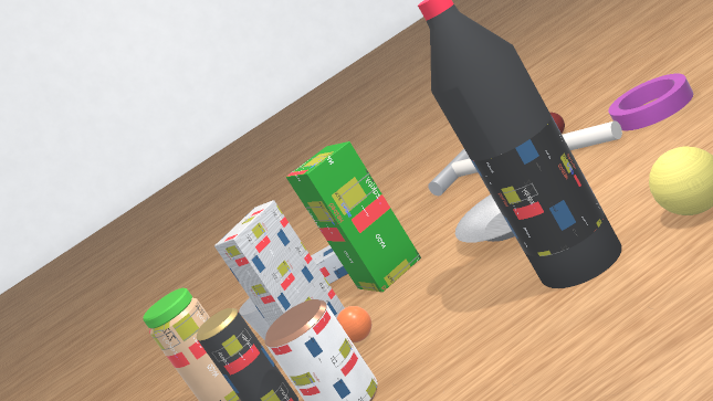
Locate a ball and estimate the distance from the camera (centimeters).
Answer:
[687, 180], 73.8 centimeters

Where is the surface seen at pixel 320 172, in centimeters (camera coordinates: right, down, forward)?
(-4.6, -3.5, 98.3)

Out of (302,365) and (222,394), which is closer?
(302,365)

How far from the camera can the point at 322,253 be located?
1.174 meters

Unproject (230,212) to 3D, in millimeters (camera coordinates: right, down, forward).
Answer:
(-332, 32, 2038)

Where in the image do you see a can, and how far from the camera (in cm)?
(248, 368), 83.2 cm

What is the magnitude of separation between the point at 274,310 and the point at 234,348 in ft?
0.404

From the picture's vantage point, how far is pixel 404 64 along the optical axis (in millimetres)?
2618

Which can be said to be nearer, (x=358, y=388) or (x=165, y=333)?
(x=358, y=388)

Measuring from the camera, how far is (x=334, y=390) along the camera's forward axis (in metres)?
0.772

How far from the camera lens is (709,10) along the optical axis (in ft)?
4.322

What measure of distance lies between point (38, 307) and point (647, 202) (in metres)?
2.047

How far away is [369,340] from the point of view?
0.919 metres

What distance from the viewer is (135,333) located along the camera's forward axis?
1512 mm

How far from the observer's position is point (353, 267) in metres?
1.047

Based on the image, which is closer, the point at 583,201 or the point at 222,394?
the point at 583,201

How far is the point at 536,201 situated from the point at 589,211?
56mm

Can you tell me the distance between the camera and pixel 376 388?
2.630 feet

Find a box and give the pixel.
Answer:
[274,264]

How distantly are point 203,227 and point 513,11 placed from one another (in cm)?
112.0
